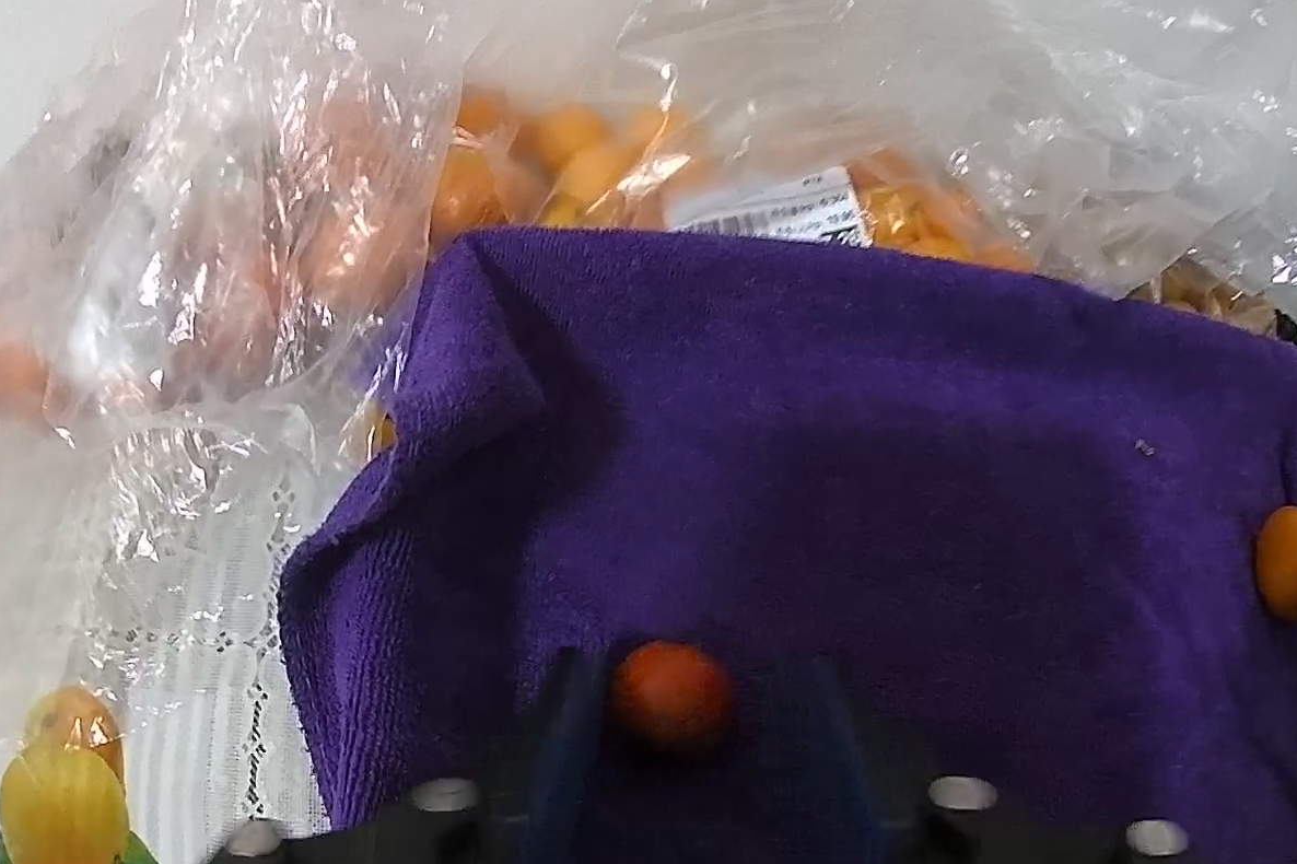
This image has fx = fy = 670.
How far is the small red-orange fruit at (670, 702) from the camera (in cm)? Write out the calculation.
Actual size ≈ 2.1 cm
Edges: (665, 752), (677, 642)
Size in the image = √((677 - 665)² + (752 - 642)²) = 111 px
Distance from the camera = focal length × actual size / size in the image = 670 × 2.1 / 111 = 12.7 cm
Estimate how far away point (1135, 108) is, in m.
0.182
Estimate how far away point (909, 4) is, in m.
0.166
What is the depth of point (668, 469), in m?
0.166
